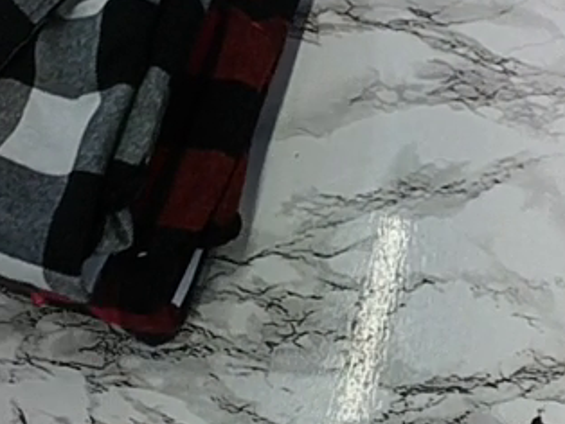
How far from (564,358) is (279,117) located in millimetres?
184

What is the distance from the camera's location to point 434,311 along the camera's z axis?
0.900ft

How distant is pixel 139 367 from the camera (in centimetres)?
28.0

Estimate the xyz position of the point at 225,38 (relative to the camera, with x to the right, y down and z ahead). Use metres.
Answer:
(-0.026, -0.082, 0.284)

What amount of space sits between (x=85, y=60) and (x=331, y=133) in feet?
0.452

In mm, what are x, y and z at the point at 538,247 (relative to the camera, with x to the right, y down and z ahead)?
(122, 17, 279)

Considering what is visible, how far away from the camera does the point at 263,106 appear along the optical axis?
1.058 feet

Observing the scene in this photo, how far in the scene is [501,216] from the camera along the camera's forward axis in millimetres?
286

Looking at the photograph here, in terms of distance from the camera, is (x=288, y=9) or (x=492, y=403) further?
(x=288, y=9)

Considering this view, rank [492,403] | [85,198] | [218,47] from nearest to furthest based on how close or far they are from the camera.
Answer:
[85,198] → [492,403] → [218,47]

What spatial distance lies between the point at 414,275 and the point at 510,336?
53 mm

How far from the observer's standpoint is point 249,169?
310 mm

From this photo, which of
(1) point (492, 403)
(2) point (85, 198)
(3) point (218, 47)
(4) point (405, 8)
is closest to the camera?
(2) point (85, 198)

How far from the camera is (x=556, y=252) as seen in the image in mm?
276

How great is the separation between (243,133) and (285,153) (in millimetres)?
38

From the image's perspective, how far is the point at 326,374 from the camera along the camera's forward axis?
0.886 ft

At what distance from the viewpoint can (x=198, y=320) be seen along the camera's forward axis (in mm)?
285

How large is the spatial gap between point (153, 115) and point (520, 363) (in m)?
0.190

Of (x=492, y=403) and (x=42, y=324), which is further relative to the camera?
(x=42, y=324)

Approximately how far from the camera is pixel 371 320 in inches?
10.88

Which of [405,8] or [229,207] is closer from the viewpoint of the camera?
[229,207]

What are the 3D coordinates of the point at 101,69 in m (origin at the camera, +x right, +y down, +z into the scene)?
(-0.066, -0.052, 0.216)

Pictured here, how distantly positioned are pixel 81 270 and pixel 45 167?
38mm
